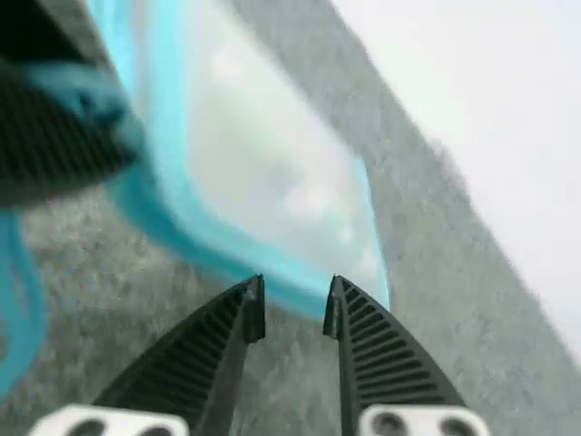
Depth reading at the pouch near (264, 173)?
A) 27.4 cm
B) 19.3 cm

A) 27.4 cm

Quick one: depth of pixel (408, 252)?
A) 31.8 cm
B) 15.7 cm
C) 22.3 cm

A) 31.8 cm

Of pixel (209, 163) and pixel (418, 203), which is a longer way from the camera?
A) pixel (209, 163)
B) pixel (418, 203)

B) pixel (418, 203)

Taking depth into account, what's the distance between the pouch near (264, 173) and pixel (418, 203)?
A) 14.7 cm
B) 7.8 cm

A) 14.7 cm

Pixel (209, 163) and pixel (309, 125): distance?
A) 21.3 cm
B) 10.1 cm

B) 10.1 cm

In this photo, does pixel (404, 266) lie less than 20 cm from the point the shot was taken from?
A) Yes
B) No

B) No

